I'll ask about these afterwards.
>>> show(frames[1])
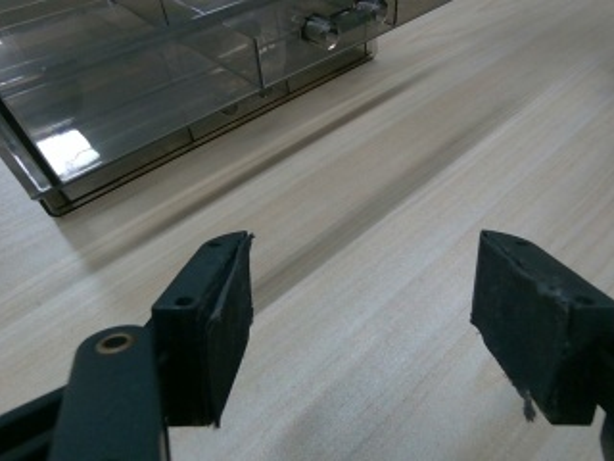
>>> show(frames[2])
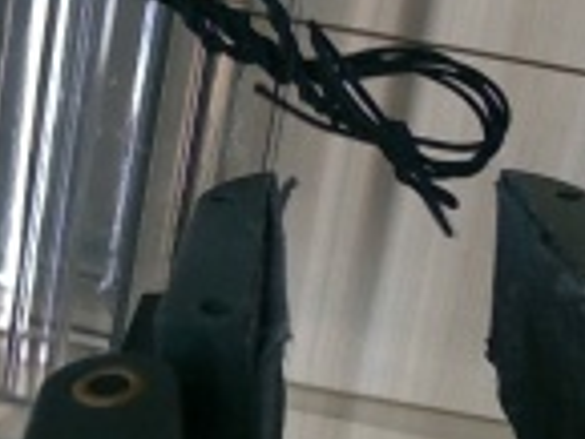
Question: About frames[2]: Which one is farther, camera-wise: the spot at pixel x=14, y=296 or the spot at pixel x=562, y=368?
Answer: the spot at pixel x=14, y=296

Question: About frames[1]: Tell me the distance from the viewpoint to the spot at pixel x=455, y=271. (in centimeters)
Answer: 16.6 cm

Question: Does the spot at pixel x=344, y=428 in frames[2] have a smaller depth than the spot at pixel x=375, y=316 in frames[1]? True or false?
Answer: false

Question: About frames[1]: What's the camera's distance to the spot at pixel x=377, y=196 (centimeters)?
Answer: 20.3 cm

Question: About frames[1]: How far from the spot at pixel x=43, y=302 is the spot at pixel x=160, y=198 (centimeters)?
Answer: 7.1 cm

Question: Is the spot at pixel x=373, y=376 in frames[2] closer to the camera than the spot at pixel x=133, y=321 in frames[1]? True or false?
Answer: false

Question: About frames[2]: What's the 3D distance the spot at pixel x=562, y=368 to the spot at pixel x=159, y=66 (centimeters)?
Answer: 17.9 cm

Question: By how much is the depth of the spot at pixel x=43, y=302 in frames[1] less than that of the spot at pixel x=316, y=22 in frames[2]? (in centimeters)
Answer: 5.4 cm

